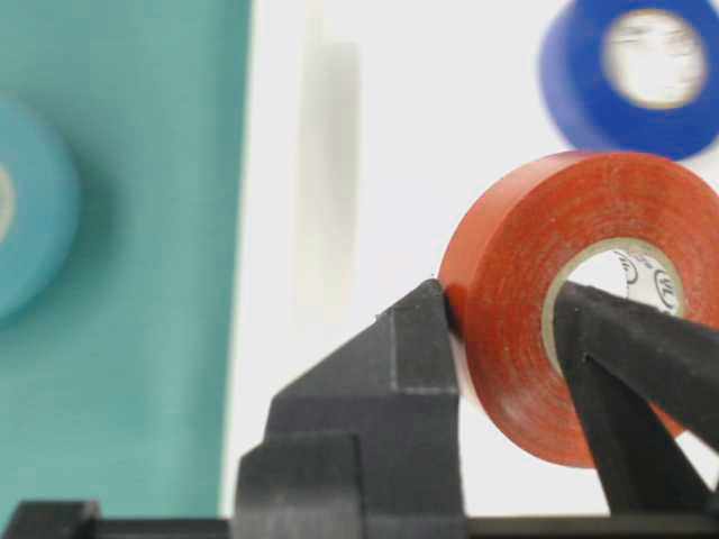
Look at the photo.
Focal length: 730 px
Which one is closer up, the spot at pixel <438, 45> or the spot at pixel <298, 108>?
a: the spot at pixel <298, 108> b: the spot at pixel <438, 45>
a
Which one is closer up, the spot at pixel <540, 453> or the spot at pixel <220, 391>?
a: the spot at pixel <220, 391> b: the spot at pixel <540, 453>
b
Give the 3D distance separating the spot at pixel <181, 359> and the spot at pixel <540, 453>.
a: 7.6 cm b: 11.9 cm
b
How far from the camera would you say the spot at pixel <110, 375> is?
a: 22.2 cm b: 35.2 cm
a
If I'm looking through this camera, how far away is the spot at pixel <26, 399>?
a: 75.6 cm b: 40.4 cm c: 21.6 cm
c
